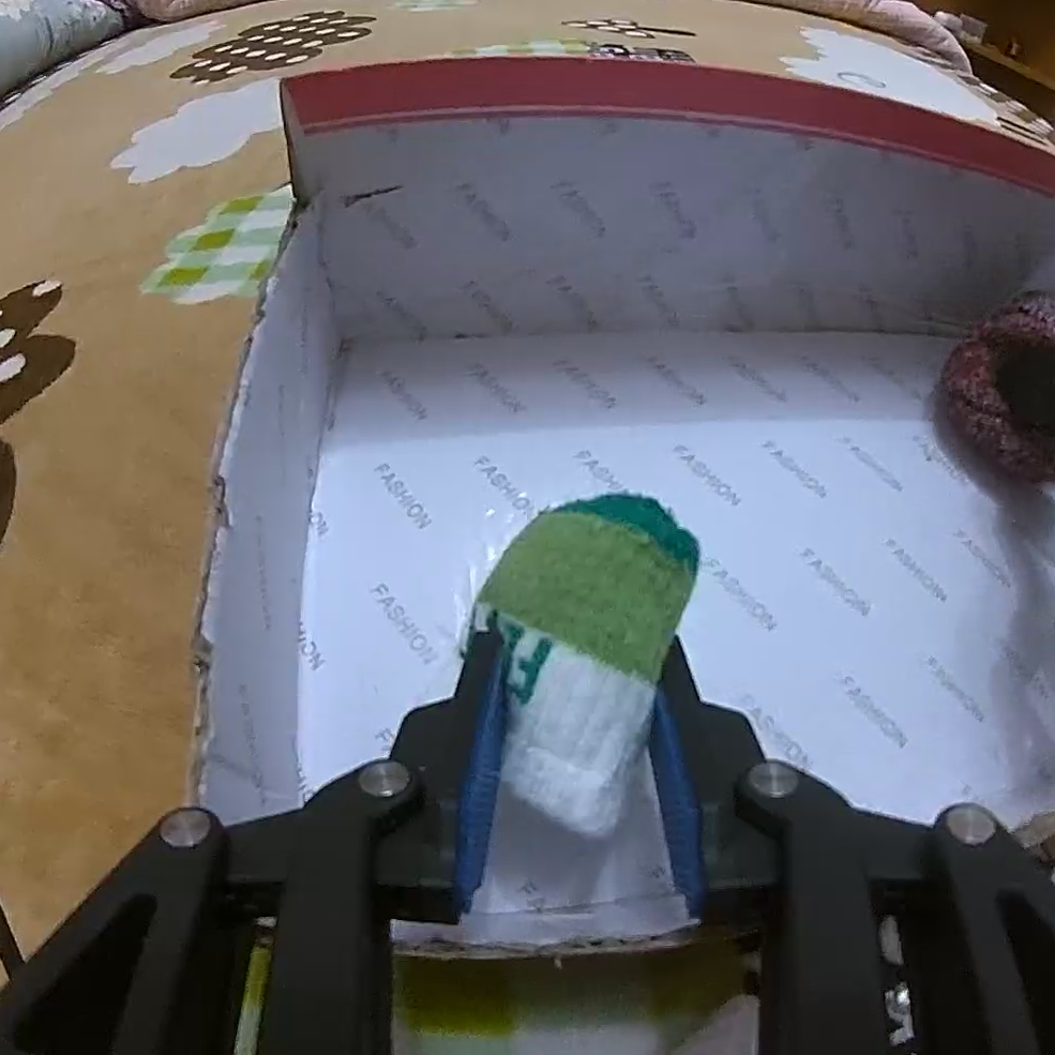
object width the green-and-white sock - 3.2cm
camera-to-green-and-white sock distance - 10.3cm
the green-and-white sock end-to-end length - 5.3cm
